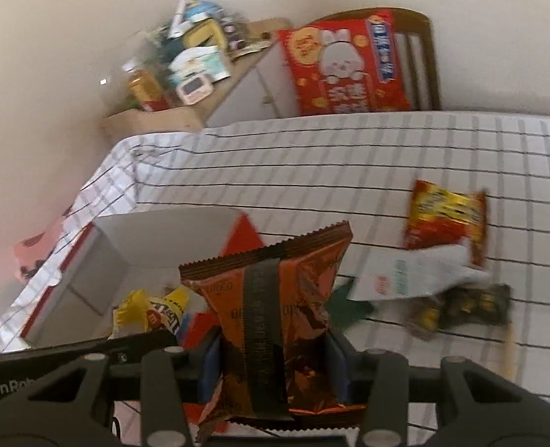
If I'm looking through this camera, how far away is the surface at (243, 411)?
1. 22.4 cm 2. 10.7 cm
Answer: 2
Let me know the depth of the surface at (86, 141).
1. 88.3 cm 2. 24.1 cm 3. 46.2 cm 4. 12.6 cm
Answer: 1
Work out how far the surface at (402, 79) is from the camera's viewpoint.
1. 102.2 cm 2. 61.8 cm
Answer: 1
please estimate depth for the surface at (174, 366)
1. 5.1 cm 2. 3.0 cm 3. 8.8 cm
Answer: 3
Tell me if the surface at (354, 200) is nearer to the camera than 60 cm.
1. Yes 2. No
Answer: 1
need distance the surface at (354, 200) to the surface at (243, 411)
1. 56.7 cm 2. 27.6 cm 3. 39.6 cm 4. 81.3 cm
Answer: 3
